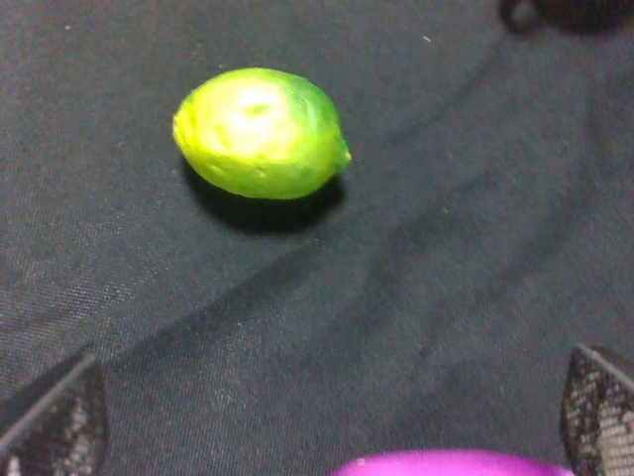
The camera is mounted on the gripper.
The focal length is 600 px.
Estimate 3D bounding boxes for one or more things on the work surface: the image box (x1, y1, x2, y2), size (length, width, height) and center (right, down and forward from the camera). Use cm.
- green lime: [173, 67, 351, 199]; [7.7, 6.5, 5.8]; [-2.9, -4.8, 31.2] cm

